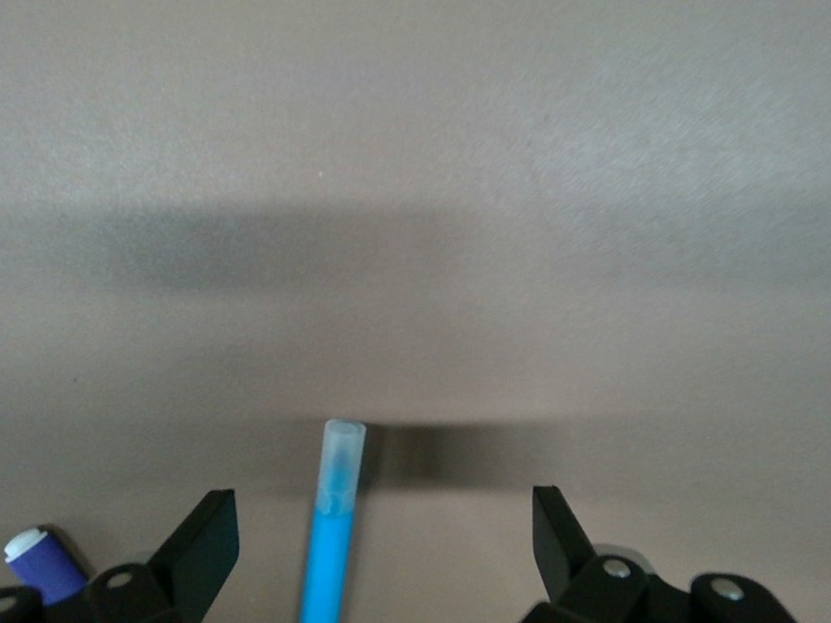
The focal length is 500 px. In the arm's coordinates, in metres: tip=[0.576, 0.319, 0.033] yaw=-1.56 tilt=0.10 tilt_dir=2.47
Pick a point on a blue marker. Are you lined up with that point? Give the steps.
Blue marker: at (344, 435)
Spot straight below the gripper: (395, 451)
Error right in the image ≈ -0.019 m
Error up in the image ≈ 0.009 m
Image right, in the arm's axes = (cos(yaw), sin(yaw)) = (cos(-1.56), sin(-1.56)) = (0.011, -1.000)
Image up, in the arm's axes = (-sin(yaw), cos(yaw)) = (1.000, 0.011)
Move = error right × image right + error up × image up = -0.019 × (0.011, -1.000) + 0.009 × (1.000, 0.011) = (0.009, 0.019) m
New position = tip + move = (0.576, 0.319) + (0.009, 0.019) = (0.585, 0.338) m
Length of the move = √(0.009² + 0.019²) = 0.021 m
Lined up (within 0.02 m)? 0.021 ≥ 0.02, so no
